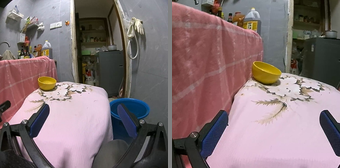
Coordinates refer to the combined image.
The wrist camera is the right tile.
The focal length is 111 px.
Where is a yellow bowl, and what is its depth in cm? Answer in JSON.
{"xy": [266, 73], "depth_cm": 44.7}
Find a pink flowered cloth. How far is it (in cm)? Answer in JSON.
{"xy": [282, 131], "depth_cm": 22.6}
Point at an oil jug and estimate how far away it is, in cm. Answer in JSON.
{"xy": [252, 21], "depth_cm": 72.8}
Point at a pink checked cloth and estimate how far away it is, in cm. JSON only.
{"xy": [181, 59], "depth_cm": 12.6}
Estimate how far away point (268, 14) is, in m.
0.847
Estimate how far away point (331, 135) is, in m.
0.077
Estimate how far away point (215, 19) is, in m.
0.199
